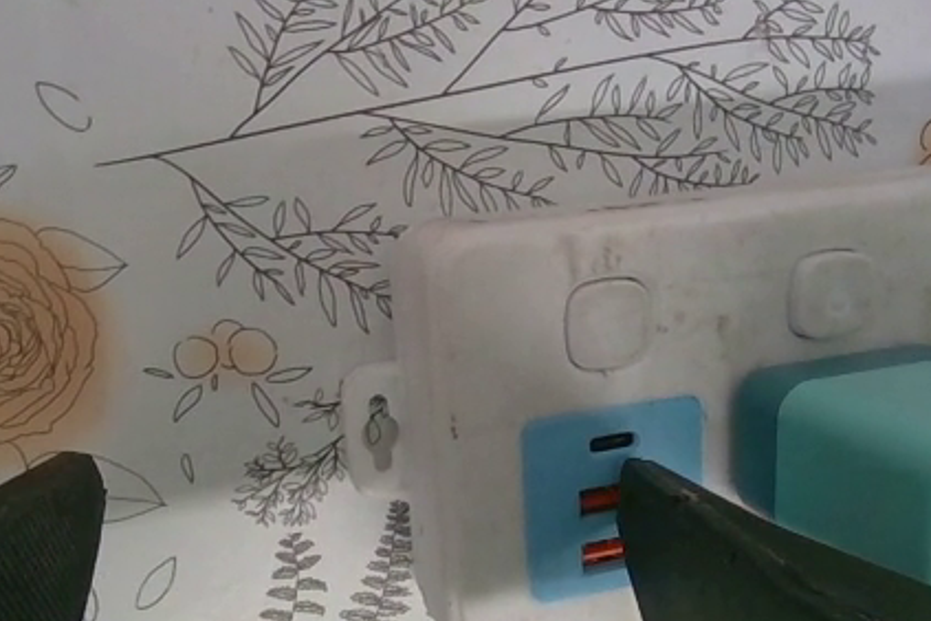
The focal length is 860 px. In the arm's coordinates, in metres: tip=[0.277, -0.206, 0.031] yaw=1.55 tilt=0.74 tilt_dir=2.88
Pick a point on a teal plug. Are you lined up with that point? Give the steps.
Teal plug: at (912, 456)
Going straight down, the gripper lands at: (332, 442)
Error right in the image ≈ 0.068 m
Error up in the image ≈ 0.011 m
Image right, in the arm's axes = (cos(yaw), sin(yaw)) = (cos(1.55), sin(1.55)) = (0.021, 1.000)
Image up, in the arm's axes = (-sin(yaw), cos(yaw)) = (-1.000, 0.021)
Move = error right × image right + error up × image up = 0.068 × (0.021, 1.000) + 0.011 × (-1.000, 0.021) = (-0.010, 0.068) m
Target = tip + move = (0.277, -0.206) + (-0.010, 0.068) = (0.267, -0.138) m
Length of the move = √((-0.010)² + 0.068²) = 0.069 m
Lined up (within 0.02 m)? 0.069 ≥ 0.02, so no
